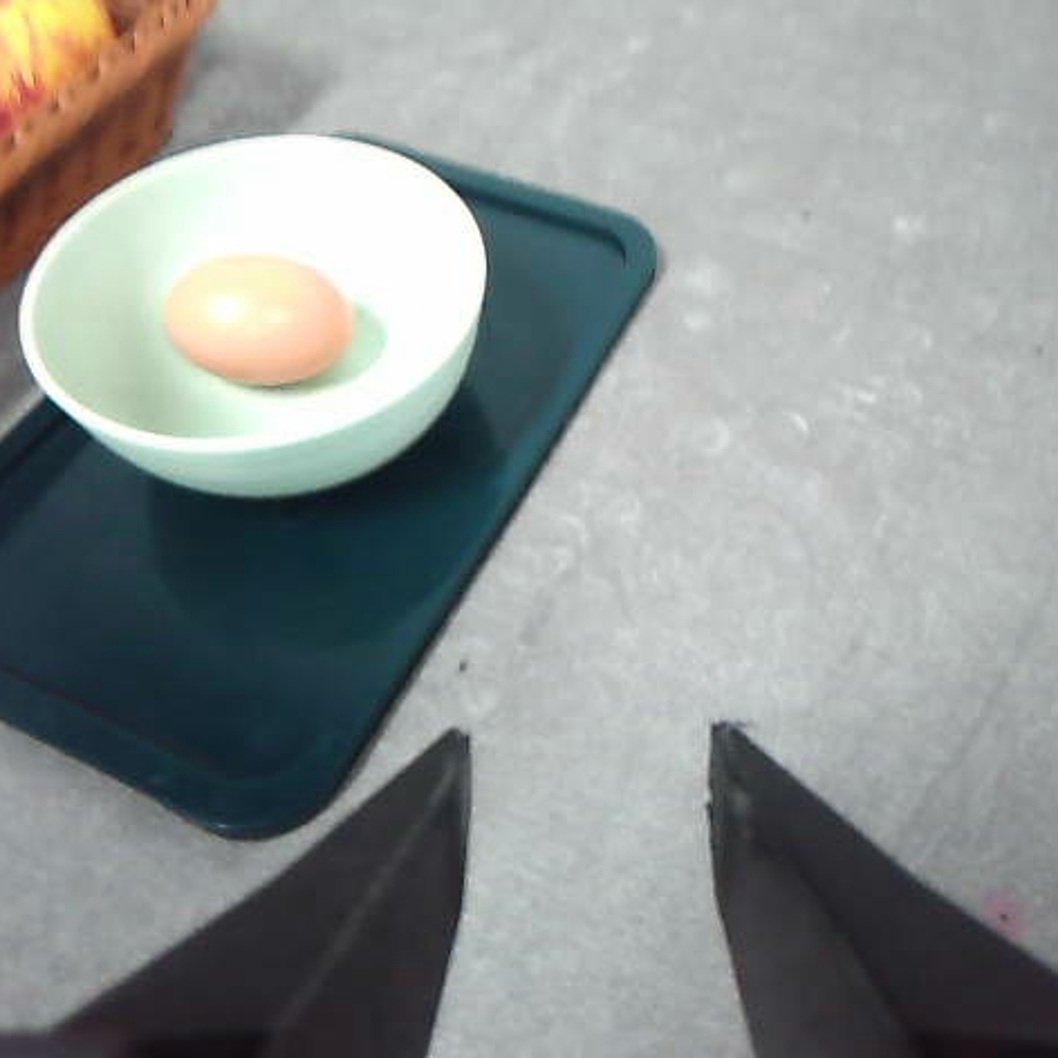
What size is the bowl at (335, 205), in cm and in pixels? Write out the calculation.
True size: about 12.5 cm
Opposite edges: (21, 316), (478, 316)
Size in pixels = 478 - 21 = 457 px
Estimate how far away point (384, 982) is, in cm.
8.6
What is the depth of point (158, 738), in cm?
28.0
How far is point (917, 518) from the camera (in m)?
0.328
